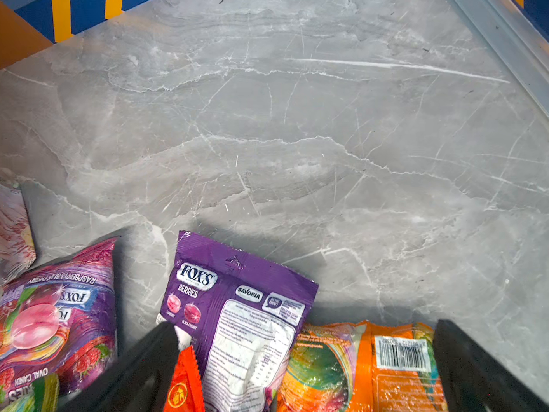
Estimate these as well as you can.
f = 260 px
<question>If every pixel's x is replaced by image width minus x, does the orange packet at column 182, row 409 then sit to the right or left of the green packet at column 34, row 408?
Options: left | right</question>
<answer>left</answer>
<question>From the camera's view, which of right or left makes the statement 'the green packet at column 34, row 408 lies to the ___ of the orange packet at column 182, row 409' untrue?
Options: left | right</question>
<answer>right</answer>
